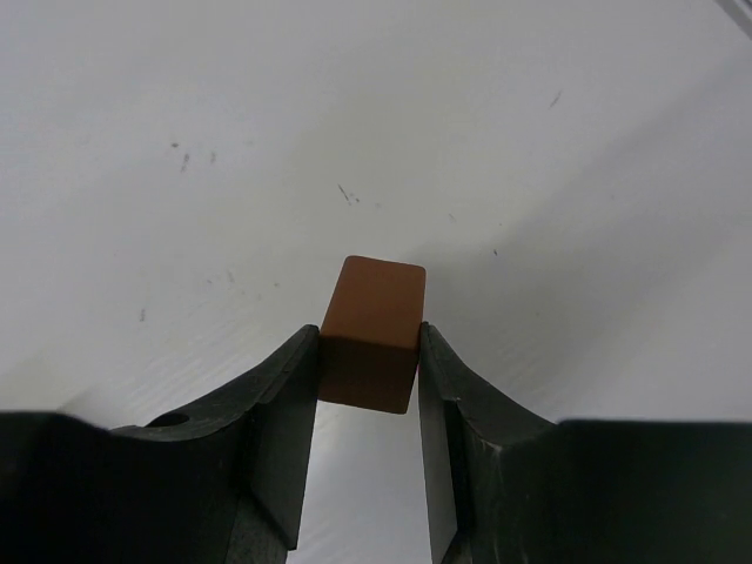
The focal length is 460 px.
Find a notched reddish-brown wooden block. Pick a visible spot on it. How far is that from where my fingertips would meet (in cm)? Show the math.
Where the fingertips would meet: at (368, 338), depth ≈ 14.9 cm
Notched reddish-brown wooden block: at (369, 335), depth ≈ 14.1 cm
Forward = object depth - fingertip depth = 14.1 - 14.9 = -0.8 cm
Right of the fingertips ≈ 0.1 cm
Down from the fingertips ≈ -0.2 cm
Distance = √(forward² + right² + down²) = √((-0.8)² + 0.1² + (-0.2)²) = 0.8 cm
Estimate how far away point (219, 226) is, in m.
0.231
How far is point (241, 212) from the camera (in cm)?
23.3
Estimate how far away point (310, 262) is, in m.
0.228
